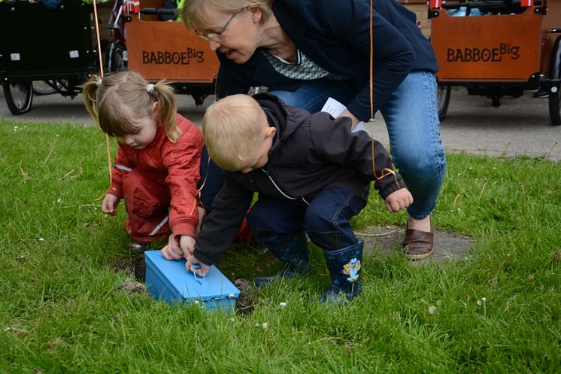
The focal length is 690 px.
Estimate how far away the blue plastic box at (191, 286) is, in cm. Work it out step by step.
Endpoints: (145, 272), (238, 298)
Real size: about 34.8 cm
Size in the image = sqrt((238 - 145)^2 + (298 - 272)^2) = 97 px
Distance from the camera = focal length * real size / size in the image = 690 * 34.8 / 97 = 247.5 cm
